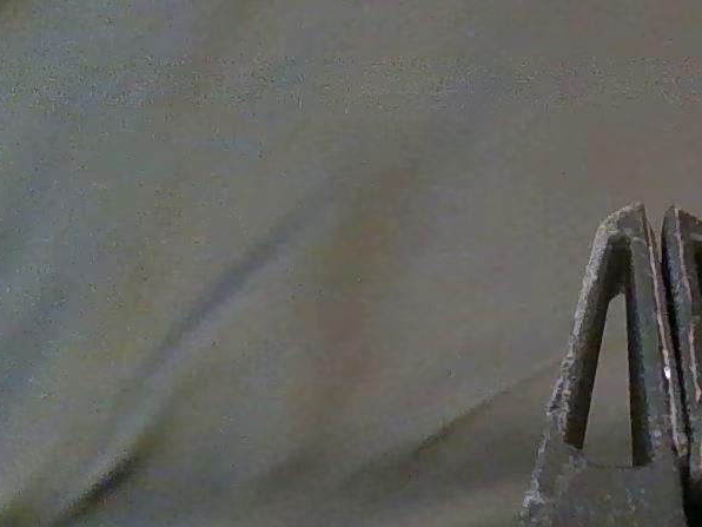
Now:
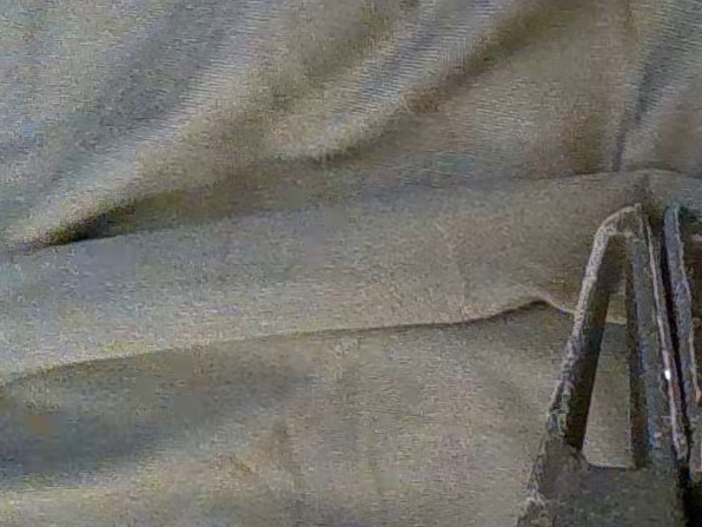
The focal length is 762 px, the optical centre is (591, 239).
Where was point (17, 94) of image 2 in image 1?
out of view
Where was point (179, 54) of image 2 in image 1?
[35, 425]
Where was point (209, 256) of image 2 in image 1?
out of view
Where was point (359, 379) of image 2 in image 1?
out of view
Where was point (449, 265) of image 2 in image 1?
out of view
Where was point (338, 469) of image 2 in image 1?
out of view
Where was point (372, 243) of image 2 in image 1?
out of view
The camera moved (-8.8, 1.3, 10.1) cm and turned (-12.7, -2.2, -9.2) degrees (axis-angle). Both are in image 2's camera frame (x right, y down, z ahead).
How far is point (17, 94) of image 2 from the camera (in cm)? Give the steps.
Match in image 1: out of view, so can't triangulate
Estimated depth ≈ 15.7 cm
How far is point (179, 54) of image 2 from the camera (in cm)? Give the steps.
Match in image 1: (35, 425)
Lens distortion: too large to triangulate
Estimated depth ≈ 14.7 cm
